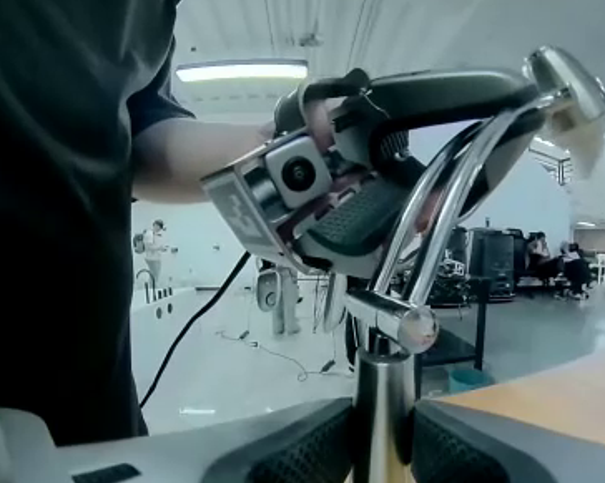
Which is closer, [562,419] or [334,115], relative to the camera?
[334,115]

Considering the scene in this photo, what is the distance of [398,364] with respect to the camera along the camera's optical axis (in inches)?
3.30

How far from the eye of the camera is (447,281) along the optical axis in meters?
1.26

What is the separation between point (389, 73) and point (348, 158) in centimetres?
302.0

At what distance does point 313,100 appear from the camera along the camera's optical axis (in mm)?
154

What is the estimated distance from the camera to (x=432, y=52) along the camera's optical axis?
5.736 ft

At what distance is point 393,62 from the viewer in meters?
2.24

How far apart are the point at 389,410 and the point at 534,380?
20.31 inches

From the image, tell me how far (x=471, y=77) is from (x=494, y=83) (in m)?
0.01

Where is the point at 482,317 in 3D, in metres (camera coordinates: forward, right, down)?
(1.274, 1.138, 0.476)

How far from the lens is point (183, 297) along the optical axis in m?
3.08

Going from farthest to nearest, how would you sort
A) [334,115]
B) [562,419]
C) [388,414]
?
[562,419] → [334,115] → [388,414]

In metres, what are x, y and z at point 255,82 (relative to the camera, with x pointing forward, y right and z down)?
(2.922, -0.642, -1.869)

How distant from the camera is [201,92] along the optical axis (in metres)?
3.13

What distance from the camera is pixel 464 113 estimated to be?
93 millimetres

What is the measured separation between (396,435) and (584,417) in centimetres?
46.9

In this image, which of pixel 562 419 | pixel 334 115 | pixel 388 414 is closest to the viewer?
pixel 388 414

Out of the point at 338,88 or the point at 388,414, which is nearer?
the point at 388,414

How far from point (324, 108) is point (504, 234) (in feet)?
12.99

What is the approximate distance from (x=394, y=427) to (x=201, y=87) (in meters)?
3.77

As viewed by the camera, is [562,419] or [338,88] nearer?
[338,88]

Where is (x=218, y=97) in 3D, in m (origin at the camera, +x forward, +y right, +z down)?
(3.249, -1.159, -1.859)

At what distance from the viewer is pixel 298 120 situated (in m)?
0.15
